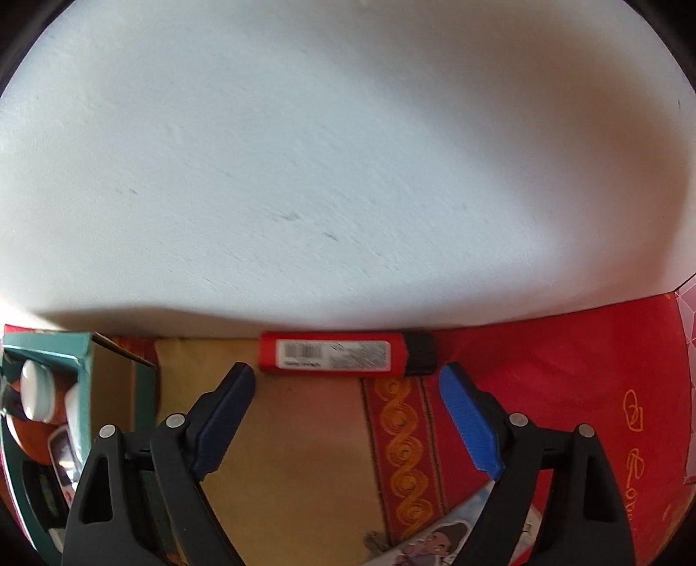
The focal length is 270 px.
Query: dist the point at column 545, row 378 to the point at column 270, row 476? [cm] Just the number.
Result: 14.2
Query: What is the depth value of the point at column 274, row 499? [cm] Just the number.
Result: 8.7
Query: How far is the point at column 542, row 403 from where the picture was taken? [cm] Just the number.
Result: 10.2
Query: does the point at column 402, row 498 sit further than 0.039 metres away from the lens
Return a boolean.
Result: True
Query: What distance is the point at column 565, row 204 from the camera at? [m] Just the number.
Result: 0.063
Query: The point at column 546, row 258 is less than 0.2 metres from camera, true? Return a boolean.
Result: True
